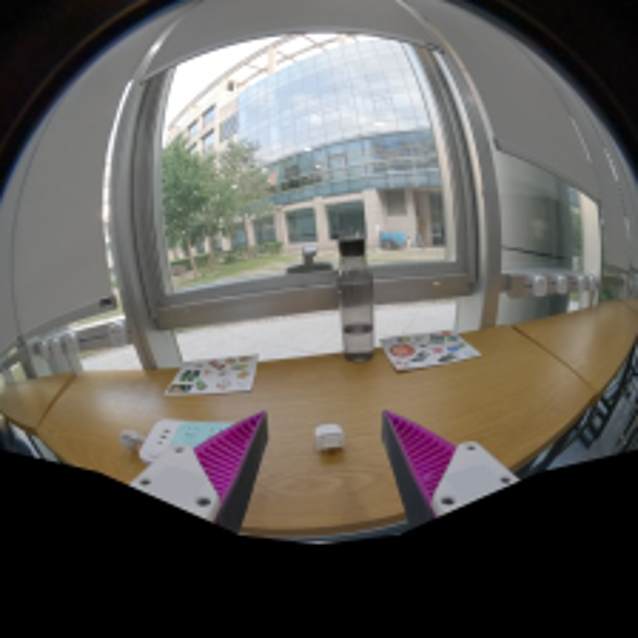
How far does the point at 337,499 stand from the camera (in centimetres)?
23.0

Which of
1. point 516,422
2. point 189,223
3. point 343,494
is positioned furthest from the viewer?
point 189,223

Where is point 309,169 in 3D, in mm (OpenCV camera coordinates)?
(-26, -371, 542)

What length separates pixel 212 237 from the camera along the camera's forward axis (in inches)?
23.21

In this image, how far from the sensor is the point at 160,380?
510 mm

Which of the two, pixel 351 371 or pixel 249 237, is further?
pixel 249 237

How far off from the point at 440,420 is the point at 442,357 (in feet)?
0.65

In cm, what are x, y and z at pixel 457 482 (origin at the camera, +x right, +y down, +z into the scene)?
(5.2, 6.2, 6.6)

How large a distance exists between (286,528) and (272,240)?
1.954 ft

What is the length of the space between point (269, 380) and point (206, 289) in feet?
0.97

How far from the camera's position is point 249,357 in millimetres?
585

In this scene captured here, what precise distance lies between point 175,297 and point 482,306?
0.83 m

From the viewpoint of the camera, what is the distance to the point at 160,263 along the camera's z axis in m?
0.57

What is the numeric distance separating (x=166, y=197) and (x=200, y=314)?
1.156 ft

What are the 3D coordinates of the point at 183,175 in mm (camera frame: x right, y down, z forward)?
(-371, -391, 519)

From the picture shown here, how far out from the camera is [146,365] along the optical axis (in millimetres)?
564

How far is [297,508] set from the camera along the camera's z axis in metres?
0.22

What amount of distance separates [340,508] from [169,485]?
231 mm

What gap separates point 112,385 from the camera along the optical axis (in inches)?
18.79

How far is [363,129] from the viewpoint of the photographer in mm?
505

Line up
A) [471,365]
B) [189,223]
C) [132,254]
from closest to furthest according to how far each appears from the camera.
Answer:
1. [471,365]
2. [132,254]
3. [189,223]

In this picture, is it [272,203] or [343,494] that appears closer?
[343,494]
